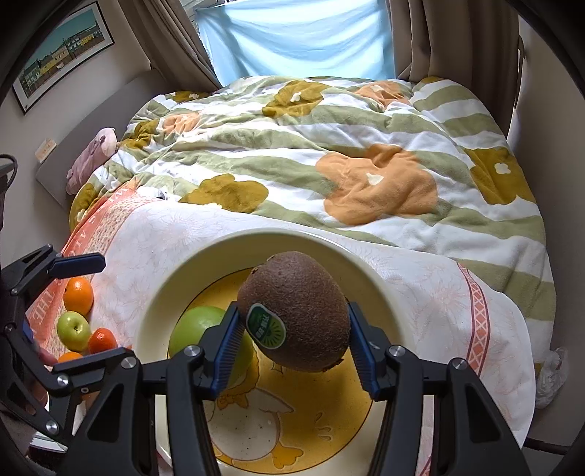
Operator: Verify: the surface at column 319, row 208 has smaller depth from the camera than the surface at column 335, row 440.
Robot: Nope.
Operator: between the surface at column 441, row 163 and the surface at column 279, row 306 which is further from camera
Robot: The surface at column 441, row 163.
Operator: the surface at column 307, row 243 or the surface at column 116, row 194 nearer to camera
Robot: The surface at column 307, row 243.
Operator: What is the depth value of the surface at column 310, row 73?
Robot: 98cm.
Operator: I want to know how far the surface at column 310, row 73 is from the surface at column 307, row 243.
Robot: 130cm.
